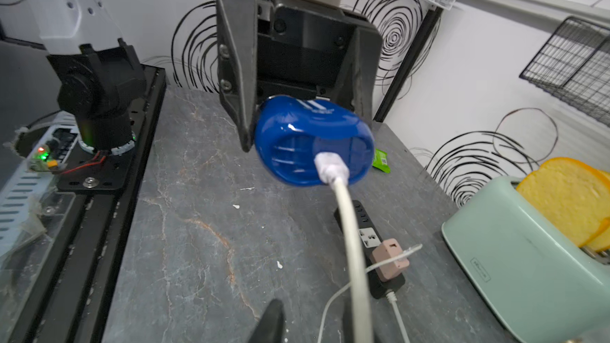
Query: sideways move needed to align with the black power strip?
Result: right by 0.093 m
Query: How far to go forward till I'm level with the black power strip?
Result: roughly 0.251 m
